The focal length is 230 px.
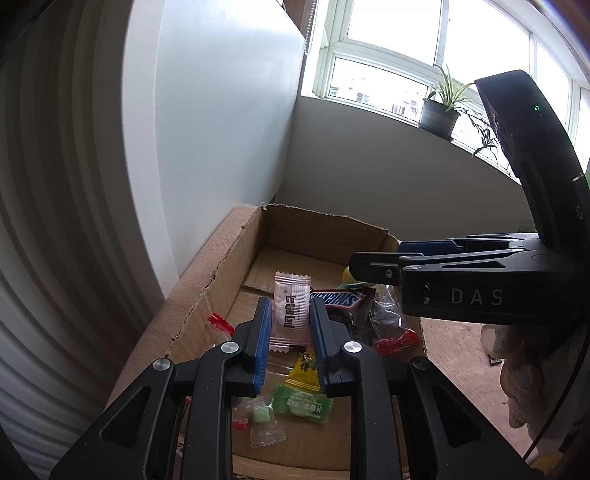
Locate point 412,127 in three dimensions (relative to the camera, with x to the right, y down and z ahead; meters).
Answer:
(0.400, -0.384, 0.594)

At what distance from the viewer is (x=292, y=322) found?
0.389ft

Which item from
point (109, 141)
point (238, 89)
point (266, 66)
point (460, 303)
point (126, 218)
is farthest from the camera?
point (266, 66)

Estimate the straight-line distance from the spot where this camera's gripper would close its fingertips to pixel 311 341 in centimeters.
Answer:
2.7

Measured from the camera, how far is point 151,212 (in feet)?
0.533

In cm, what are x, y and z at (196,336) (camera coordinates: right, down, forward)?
(-6.7, 6.5, 14.3)

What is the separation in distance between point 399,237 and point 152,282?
0.860 m

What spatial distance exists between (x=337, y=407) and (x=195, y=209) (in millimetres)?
255

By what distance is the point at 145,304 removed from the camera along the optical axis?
232mm

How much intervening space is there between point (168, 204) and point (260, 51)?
29.5cm

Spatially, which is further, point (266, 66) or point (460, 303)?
point (266, 66)

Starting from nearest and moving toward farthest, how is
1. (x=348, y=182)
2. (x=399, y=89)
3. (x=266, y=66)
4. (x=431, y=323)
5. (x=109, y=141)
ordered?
(x=109, y=141) < (x=431, y=323) < (x=266, y=66) < (x=348, y=182) < (x=399, y=89)

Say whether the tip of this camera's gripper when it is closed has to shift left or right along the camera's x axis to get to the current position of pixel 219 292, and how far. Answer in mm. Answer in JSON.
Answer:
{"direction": "left", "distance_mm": 59}

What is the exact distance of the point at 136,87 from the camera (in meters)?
0.097

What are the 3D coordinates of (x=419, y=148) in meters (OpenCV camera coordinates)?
(0.433, -0.326, 0.627)

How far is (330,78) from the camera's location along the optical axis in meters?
1.106

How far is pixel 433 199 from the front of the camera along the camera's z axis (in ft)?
2.339

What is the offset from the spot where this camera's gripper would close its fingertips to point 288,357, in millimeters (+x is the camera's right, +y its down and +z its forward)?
(-2, 62, 49)

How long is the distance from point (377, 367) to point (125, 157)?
181 millimetres

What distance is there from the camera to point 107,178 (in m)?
0.126

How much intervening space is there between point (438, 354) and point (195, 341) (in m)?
0.249

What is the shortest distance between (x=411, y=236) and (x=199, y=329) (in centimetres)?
87.2

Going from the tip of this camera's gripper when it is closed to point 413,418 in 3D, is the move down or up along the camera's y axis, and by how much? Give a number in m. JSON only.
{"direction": "down", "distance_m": 0.019}

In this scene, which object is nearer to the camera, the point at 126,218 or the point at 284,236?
the point at 126,218

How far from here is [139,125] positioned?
0.116m

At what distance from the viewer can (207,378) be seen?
0.197 feet

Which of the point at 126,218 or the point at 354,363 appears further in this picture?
the point at 126,218
